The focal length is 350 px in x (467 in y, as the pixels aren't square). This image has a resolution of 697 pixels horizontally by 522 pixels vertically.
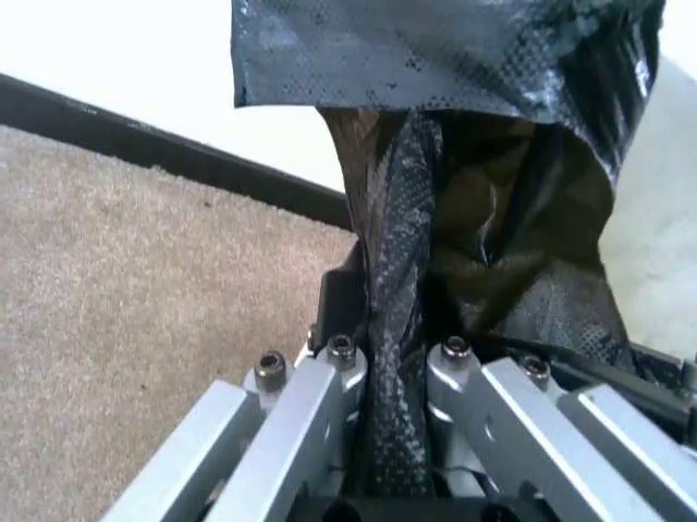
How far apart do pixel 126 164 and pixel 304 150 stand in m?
0.243

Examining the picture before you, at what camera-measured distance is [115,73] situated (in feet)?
1.375

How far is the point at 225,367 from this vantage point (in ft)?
1.355

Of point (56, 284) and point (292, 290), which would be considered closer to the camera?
point (56, 284)

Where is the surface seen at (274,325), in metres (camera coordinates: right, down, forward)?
(-0.096, 0.060, 0.467)

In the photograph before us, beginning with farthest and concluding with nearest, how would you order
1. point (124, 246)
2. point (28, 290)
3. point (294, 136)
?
1. point (294, 136)
2. point (124, 246)
3. point (28, 290)

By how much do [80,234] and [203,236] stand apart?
137 mm

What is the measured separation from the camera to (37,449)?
1.001ft

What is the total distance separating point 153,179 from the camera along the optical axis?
0.486m

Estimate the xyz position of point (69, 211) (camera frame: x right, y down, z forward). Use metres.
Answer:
(-0.332, -0.049, 0.415)

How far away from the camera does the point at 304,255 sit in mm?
544

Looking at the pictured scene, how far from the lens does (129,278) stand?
1.347 ft

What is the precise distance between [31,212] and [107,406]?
20.2cm

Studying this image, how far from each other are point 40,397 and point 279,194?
33.7cm

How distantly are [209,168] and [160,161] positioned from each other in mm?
65

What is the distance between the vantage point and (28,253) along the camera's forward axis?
0.376 m

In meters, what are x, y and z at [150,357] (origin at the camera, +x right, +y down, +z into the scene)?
(-0.214, 0.075, 0.381)

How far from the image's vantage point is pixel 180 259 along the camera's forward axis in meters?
0.450

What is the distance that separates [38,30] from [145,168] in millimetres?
151

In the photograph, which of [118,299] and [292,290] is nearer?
[118,299]

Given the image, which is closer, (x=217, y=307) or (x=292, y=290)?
(x=217, y=307)

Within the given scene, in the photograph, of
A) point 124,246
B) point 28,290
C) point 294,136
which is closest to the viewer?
point 28,290

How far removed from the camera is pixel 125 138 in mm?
464
